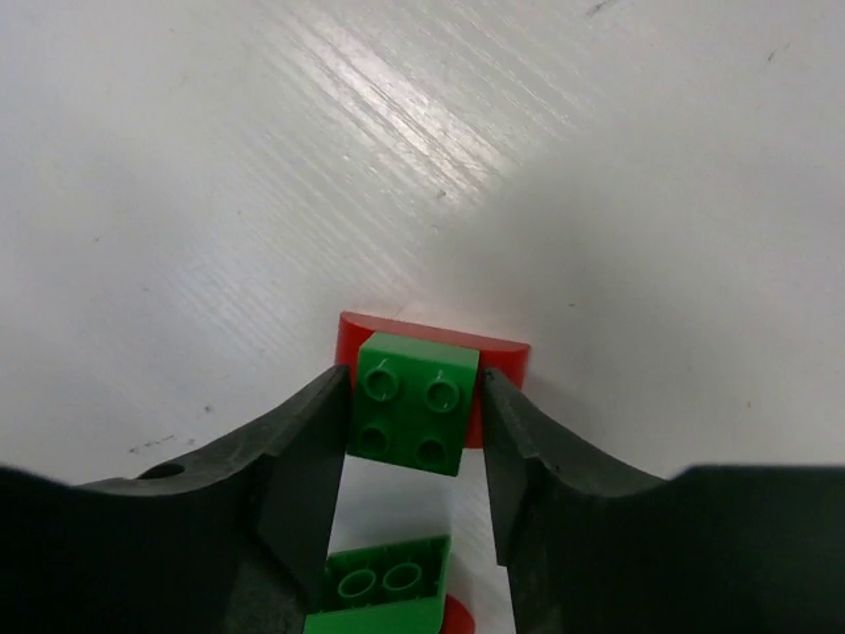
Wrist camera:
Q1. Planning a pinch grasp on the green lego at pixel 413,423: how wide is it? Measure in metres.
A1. 0.031 m.

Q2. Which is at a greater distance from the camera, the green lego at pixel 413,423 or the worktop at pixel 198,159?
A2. The worktop.

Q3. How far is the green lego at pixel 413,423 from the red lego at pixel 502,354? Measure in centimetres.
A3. 3.6 cm.

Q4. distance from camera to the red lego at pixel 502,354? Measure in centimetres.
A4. 15.4 cm.

